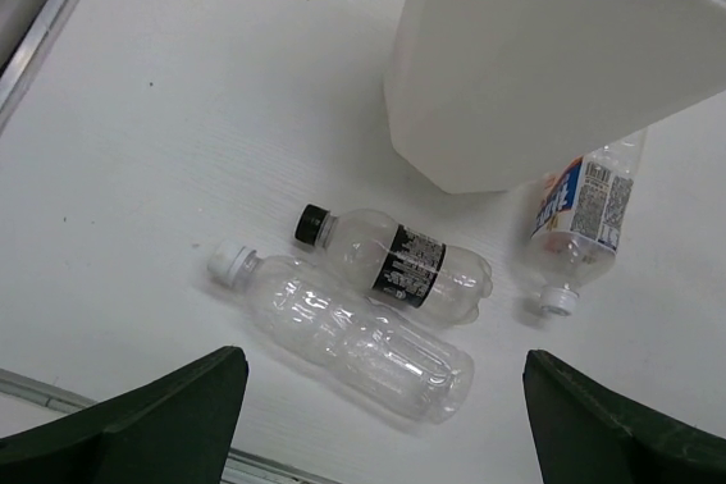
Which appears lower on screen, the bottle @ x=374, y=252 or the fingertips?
the fingertips
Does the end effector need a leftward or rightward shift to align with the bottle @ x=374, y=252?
left
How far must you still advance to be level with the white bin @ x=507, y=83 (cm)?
approximately 17.5 cm
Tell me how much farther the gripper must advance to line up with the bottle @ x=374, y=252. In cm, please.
approximately 18.5 cm
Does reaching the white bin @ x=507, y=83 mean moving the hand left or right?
right
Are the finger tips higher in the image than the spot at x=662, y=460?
yes
